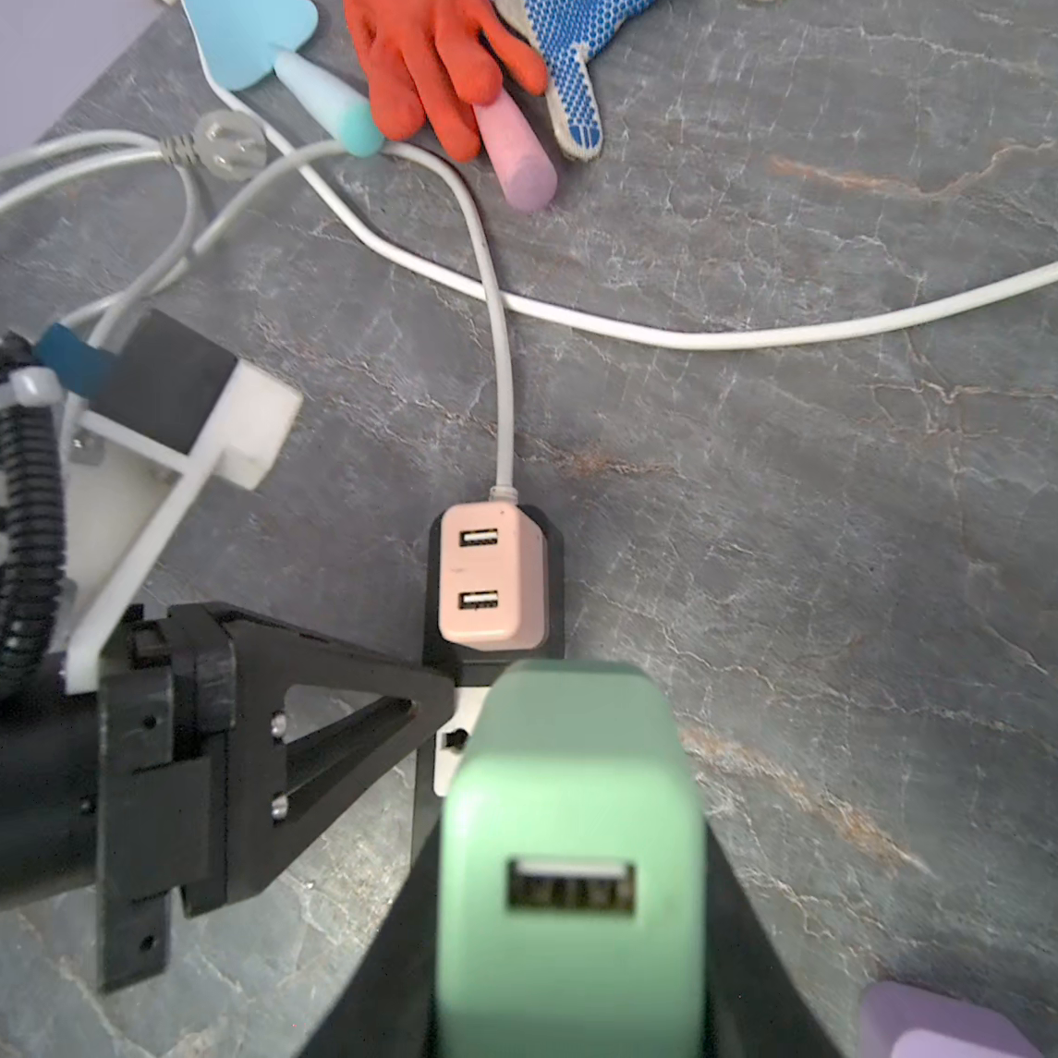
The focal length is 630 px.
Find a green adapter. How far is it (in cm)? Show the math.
Position in the image: (570, 847)
Edges: (440, 858), (705, 861)
Span in the image = √((705 − 440)² + (861 − 858)²) = 265 px
Actual span ≈ 2.5 cm
Depth = focal length × actual span / span in the image = 630 × 2.5 / 265 = 5.9 cm
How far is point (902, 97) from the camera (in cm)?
30.6
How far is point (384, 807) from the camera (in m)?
0.249
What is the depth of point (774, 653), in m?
0.242
